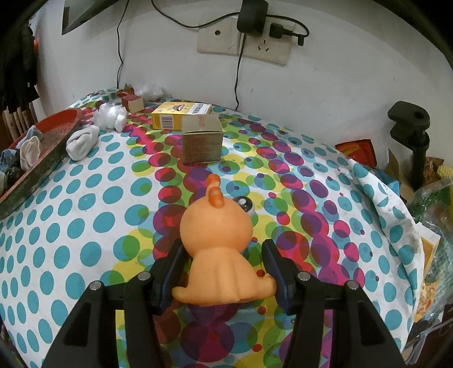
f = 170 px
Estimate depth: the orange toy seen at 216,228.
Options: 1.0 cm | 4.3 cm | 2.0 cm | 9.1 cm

9.1 cm

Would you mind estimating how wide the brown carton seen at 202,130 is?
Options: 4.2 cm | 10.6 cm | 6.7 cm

4.2 cm

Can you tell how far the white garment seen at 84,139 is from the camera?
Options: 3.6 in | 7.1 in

7.1 in

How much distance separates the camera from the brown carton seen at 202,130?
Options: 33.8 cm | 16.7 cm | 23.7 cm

16.7 cm

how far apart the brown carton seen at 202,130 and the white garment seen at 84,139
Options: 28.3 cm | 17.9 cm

17.9 cm

